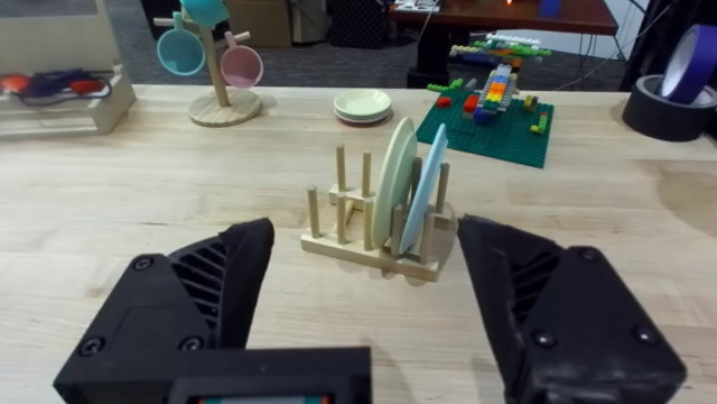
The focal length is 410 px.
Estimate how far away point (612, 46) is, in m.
2.693
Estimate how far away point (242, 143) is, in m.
0.526
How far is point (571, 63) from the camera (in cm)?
266.9
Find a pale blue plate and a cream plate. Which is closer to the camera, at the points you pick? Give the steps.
Pale blue plate: at (431, 167), depth ≈ 29.5 cm
Cream plate: at (360, 102), depth ≈ 57.9 cm
Compare the depths: 29.5 < 57.9
Answer: pale blue plate
